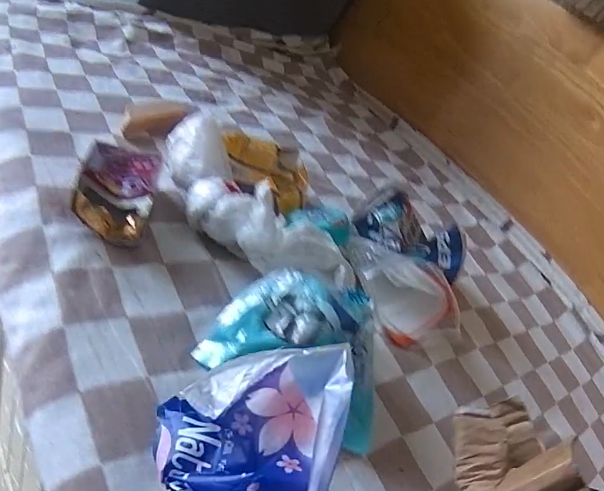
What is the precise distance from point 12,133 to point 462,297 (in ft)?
1.402

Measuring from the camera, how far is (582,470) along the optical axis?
40.2 centimetres

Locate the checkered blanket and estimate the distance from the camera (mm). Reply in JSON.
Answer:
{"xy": [76, 296], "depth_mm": 274}

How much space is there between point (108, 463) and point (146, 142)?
0.306 meters

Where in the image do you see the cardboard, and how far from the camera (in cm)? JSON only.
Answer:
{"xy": [497, 453], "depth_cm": 23.4}

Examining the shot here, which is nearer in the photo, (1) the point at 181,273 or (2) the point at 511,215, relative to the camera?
(1) the point at 181,273

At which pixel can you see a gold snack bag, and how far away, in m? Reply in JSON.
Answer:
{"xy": [112, 196], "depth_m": 0.324}

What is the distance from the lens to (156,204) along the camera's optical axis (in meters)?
0.380

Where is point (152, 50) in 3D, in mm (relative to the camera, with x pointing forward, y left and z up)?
(644, 183, 262)

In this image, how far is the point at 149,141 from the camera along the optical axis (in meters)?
0.449

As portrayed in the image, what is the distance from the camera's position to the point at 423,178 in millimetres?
724

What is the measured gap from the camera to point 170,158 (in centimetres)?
38.5

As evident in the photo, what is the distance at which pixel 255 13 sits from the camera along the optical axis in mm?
815

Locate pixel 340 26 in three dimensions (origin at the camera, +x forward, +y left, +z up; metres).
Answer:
(0.923, -0.078, 0.408)

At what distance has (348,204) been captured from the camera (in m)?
0.542

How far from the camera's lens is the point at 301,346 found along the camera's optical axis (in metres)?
0.281

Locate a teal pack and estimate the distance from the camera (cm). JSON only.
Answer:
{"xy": [283, 310], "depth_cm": 29.4}

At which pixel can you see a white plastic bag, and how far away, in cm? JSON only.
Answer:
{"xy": [240, 203], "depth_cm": 35.2}

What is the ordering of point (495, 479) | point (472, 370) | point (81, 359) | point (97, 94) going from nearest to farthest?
point (495, 479) → point (81, 359) → point (472, 370) → point (97, 94)

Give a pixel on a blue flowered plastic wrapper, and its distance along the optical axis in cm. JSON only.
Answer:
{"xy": [248, 424], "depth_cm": 13.6}

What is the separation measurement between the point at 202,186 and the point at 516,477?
26.8 centimetres

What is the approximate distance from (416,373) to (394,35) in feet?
2.119

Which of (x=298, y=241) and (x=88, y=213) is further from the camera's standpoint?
(x=298, y=241)
